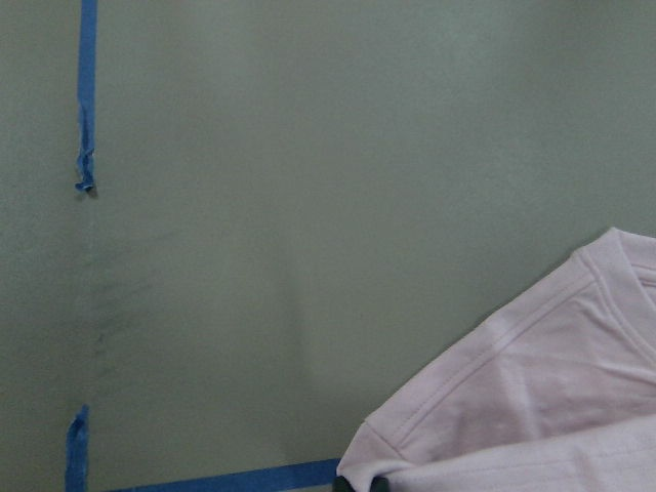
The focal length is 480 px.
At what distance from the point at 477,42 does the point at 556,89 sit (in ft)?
0.172

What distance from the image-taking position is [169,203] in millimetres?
250

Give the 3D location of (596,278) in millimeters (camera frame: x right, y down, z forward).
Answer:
(132, 15, 235)

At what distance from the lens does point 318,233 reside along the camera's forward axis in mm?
244

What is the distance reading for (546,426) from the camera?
0.705 feet

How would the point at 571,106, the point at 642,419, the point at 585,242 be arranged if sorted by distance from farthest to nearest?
the point at 571,106
the point at 585,242
the point at 642,419

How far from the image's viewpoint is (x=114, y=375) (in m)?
0.224

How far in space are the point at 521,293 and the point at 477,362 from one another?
41 millimetres

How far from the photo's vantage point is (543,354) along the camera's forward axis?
0.224 m

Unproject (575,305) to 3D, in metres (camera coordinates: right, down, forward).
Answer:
(0.120, 0.028, 0.231)

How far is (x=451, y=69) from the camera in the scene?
0.893 feet

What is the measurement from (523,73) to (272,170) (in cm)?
15.4

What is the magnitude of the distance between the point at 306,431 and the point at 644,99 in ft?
0.838

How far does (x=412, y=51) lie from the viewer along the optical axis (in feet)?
0.905

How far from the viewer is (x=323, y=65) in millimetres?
275

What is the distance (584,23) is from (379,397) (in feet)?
0.814

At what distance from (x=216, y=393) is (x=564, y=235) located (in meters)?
0.189

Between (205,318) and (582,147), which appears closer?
(205,318)

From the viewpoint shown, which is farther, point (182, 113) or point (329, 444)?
point (182, 113)

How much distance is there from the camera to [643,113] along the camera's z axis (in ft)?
0.865

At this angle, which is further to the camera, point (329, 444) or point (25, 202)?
point (25, 202)

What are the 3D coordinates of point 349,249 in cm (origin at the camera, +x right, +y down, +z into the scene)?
(1.0, 0.0, 24.2)

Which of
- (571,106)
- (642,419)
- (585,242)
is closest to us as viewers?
(642,419)
